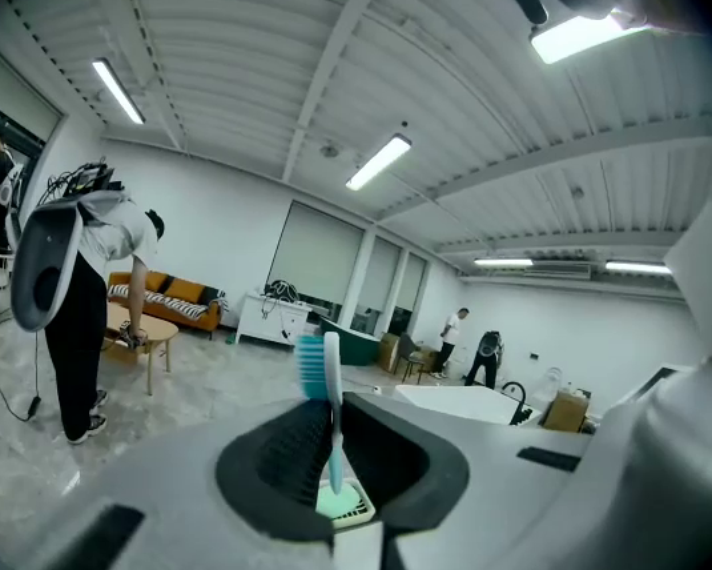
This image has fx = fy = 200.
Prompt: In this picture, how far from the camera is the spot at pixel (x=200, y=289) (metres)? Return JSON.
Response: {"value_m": 2.530}

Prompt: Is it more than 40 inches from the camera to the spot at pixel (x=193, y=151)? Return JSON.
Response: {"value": true}

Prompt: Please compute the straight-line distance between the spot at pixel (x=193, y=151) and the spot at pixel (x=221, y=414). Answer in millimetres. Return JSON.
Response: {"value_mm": 3802}

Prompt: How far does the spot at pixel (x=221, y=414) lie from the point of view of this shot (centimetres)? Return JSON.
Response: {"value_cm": 110.2}

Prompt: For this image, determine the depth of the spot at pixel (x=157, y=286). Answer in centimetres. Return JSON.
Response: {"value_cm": 214.4}

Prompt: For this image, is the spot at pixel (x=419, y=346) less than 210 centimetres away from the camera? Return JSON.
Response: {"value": false}

